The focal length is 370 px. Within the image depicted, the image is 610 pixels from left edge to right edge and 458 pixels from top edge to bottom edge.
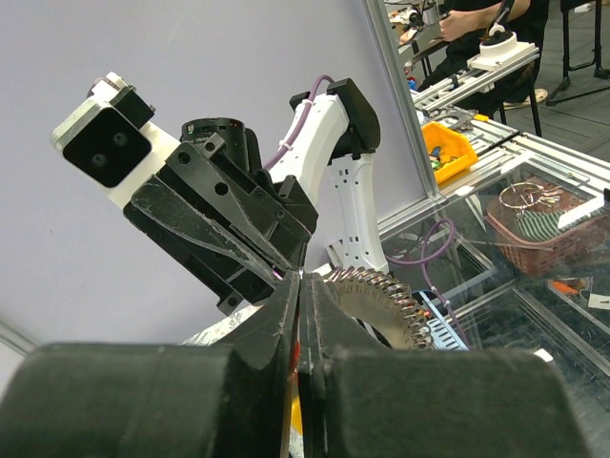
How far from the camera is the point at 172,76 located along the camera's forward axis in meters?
0.67

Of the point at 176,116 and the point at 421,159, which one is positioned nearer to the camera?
the point at 176,116

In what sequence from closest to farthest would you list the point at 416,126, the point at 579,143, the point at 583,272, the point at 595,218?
1. the point at 583,272
2. the point at 595,218
3. the point at 416,126
4. the point at 579,143

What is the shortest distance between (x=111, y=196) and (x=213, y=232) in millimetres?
89

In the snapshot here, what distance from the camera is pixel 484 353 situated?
1.32 inches

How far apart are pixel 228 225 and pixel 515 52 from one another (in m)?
1.39

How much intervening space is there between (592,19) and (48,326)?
4.06m

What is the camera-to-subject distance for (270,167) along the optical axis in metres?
0.43

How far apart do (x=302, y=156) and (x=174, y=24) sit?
41.0 cm

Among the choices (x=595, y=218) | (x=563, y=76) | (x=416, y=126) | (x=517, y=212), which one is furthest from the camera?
(x=563, y=76)

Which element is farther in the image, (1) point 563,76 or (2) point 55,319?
(1) point 563,76

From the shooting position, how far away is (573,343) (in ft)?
1.72

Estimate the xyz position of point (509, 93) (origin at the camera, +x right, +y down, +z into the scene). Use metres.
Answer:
(0.735, -0.507, 1.332)

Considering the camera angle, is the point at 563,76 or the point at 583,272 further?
the point at 563,76

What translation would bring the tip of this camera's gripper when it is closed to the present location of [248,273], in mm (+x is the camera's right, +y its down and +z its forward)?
(-32, 6, 80)

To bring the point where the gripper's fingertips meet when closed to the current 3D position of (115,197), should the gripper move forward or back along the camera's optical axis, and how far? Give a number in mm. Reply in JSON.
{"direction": "forward", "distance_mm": 88}

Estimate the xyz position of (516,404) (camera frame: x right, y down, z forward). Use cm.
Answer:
(1.7, 1.4, 3.0)

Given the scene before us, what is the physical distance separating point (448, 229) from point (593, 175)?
300mm

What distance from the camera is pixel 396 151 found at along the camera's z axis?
851mm

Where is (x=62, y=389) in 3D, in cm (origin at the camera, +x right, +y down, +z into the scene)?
(-2.1, 1.3, 3.1)

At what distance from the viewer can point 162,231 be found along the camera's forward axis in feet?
0.74

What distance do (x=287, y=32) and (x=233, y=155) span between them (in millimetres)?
477

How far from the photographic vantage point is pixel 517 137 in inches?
37.43

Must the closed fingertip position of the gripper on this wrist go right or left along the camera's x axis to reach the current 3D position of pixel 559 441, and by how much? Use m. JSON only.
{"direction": "right", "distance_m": 0.024}

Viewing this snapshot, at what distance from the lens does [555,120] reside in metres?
2.29

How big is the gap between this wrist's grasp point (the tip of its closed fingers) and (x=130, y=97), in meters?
0.17

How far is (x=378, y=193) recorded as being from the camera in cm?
89.8
